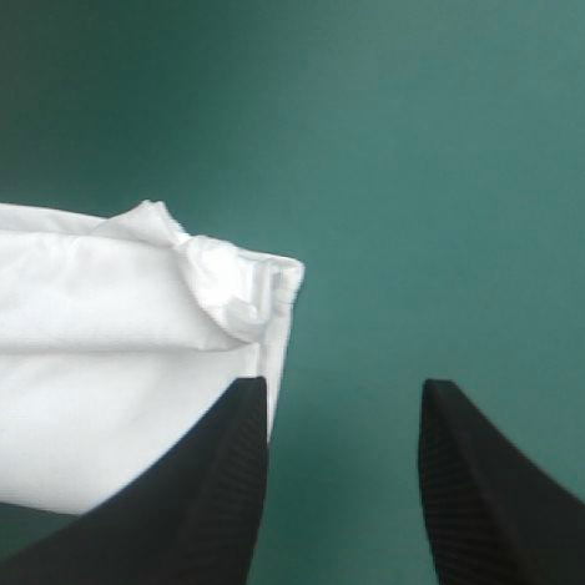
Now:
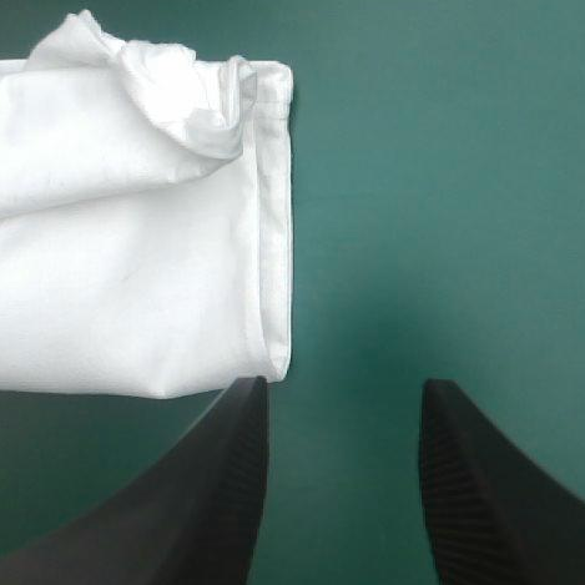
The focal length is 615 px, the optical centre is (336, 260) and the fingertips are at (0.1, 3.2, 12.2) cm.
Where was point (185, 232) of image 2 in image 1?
[191, 385]
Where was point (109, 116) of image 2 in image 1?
[159, 287]
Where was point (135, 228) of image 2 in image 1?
[152, 376]
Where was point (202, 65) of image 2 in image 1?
[243, 261]
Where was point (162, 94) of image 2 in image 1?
[212, 283]
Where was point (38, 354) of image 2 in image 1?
[44, 475]
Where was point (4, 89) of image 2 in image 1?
[75, 247]
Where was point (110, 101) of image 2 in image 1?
[162, 275]
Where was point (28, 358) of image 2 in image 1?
[35, 477]
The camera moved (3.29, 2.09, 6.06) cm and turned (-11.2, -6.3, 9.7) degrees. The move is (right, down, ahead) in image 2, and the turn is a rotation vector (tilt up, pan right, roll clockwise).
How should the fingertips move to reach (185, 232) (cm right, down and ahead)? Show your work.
In image 1: (191, 385)
Lens distortion: small
Corrected for the turn = (191, 385) rotated by (11.2, 6.3, -9.7) degrees = (275, 278)
Parallax in x = 275 − 185 = 90 px
Pixels from centre = 275 − 336 = -61 px
Depth = (focal length × move right − pixels from centre × move ahead) ÷ parallax = (615 × 3.29 − (-61) × 6.06) ÷ 90 = (2023.35 − (-369.66)) ÷ 90 = 2393.01 ÷ 90 = 26.6 cm
Right of the camera = (x − centre x) × depth ÷ focal length = (185 − 336) × 26.6 ÷ 615 = -6.5 cm
Down from the camera = (y − centre y) × depth ÷ focal length = (232 − 260) × 26.6 ÷ 615 = -1.2 cm
Offset = (right, down, depth) − fingertips = (-6.5, -1.2, 26.6) − (0.1, 3.2, 12.2) = (-6.6, -4.4, 14.4) cm
If I closed now, would that point be between the fingertips? no
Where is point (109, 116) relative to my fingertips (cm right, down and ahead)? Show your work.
In image 1: (159, 287)
Lens distortion: small
Corrected for the turn = (159, 287) rotated by (11.2, 6.3, -9.7) degrees = (226, 191)
Parallax in x = 226 − 109 = 117 px
Pixels from centre = 226 − 336 = -110 px
Depth = (focal length × move right − pixels from centre × move ahead) ÷ parallax = (615 × 3.29 − (-110) × 6.06) ÷ 117 = (2023.35 − (-666.6)) ÷ 117 = 2689.95 ÷ 117 = 23.0 cm
Right of the camera = (x − centre x) × depth ÷ focal length = (109 − 336) × 23.0 ÷ 615 = -8.5 cm
Down from the camera = (y − centre y) × depth ÷ focal length = (116 − 260) × 23.0 ÷ 615 = -5.4 cm
Offset = (right, down, depth) − fingertips = (-8.5, -5.4, 23.0) − (0.1, 3.2, 12.2) = (-8.6, -8.6, 10.8) cm
If I closed now, would that point be between the fingertips? no
